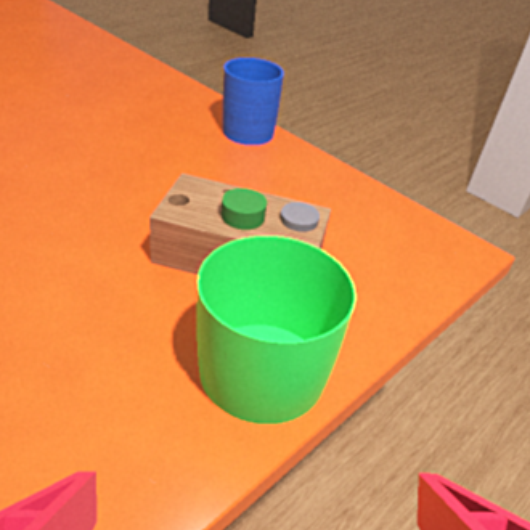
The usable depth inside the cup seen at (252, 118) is 8.8 centimetres.
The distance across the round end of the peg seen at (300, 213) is 4.2 centimetres.
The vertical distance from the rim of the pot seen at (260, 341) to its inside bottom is 10.8 centimetres.
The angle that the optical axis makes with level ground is 40°.
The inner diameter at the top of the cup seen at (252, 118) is 7.8 centimetres.
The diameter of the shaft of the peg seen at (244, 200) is 4.7 centimetres.
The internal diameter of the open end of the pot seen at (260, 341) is 12.5 centimetres.
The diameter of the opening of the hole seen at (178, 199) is 2.3 centimetres.
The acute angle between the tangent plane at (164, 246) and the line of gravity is 0°.
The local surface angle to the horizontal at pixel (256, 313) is 85°.
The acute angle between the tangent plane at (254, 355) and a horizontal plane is 90°.
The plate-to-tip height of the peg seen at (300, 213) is 0.9 centimetres.
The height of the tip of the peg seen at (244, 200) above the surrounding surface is 2.1 centimetres.
